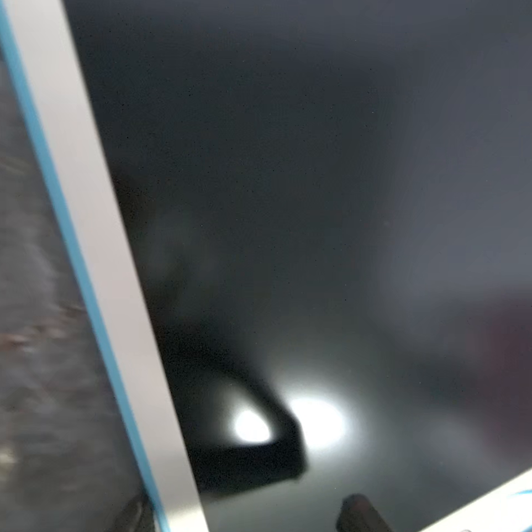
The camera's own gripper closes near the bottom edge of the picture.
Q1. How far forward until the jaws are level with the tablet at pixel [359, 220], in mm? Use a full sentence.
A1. In the gripper's forward direction, the gap from the tips to the tablet at pixel [359, 220] measures 30 millimeters.

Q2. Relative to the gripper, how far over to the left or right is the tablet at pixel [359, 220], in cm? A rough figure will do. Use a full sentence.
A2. Lining my fingers up with the tablet at pixel [359, 220] takes a sideways move of 3 centimeters to the right.

